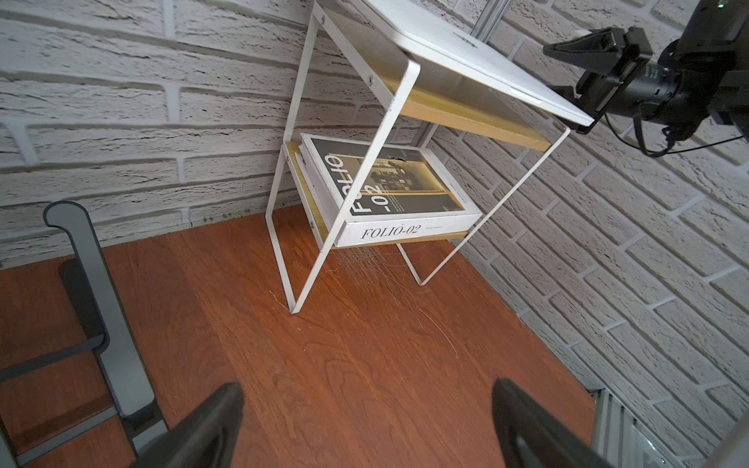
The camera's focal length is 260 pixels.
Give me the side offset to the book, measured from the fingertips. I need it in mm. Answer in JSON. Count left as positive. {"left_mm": -63}
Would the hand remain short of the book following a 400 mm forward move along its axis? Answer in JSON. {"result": false}
